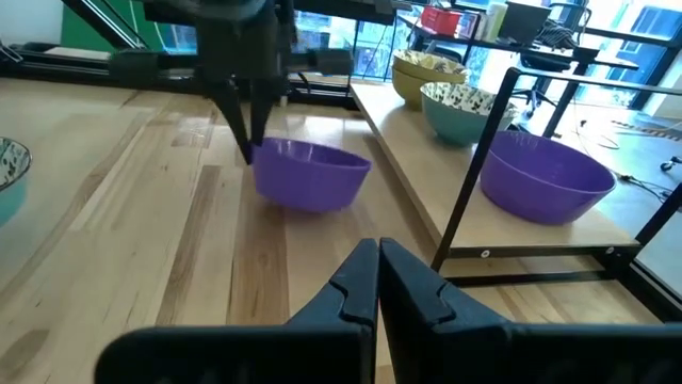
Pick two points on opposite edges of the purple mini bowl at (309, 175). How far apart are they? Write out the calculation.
Real size ≈ 9.6 cm
Edges: (253, 167), (360, 186)
Size in pixels = sqrt((360 - 253)^2 + (186 - 167)^2) = 109 px
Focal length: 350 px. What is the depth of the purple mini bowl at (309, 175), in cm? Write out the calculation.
Distance from the camera = focal length * real size / size in pixels = 350 * 9.6 / 109 = 30.8 cm
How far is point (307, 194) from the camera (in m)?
0.296
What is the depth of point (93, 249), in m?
0.270
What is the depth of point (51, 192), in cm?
31.5
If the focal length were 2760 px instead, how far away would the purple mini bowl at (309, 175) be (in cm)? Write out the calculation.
Distance from the camera = focal length * real size / size in pixels = 2760 * 9.6 / 109 = 243.1 cm
